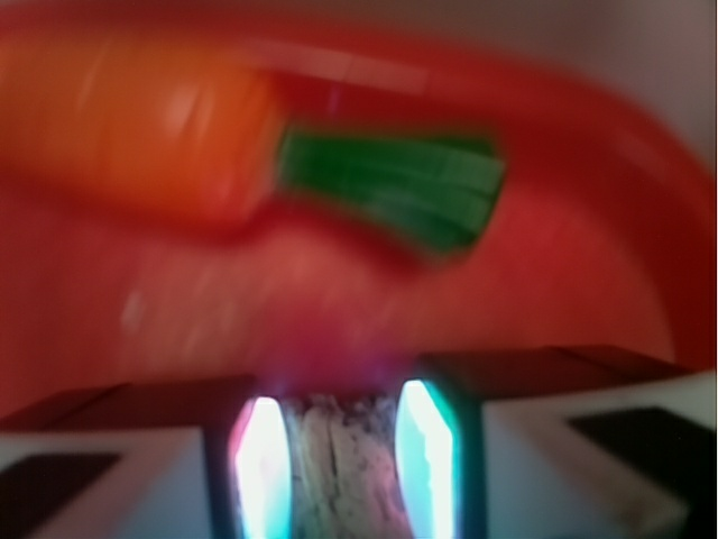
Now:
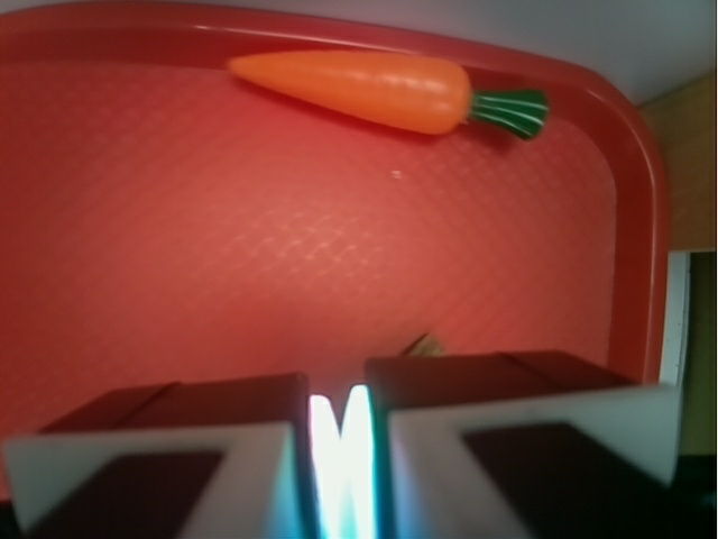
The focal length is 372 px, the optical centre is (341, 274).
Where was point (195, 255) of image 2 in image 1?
out of view
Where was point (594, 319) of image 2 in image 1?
out of view
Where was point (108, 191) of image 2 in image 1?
out of view
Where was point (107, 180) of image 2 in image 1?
out of view
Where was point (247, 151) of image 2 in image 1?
out of view
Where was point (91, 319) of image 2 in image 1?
out of view
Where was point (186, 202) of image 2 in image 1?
out of view
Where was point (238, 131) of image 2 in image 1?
out of view
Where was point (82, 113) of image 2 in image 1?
out of view
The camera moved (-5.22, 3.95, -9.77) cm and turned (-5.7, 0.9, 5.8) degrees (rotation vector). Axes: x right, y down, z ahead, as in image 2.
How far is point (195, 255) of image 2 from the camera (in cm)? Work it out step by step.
Match in image 1: out of view, so can't triangulate
Depth ≈ 15.9 cm
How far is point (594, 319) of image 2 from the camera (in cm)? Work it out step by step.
Match in image 1: out of view, so can't triangulate
Depth ≈ 17.8 cm
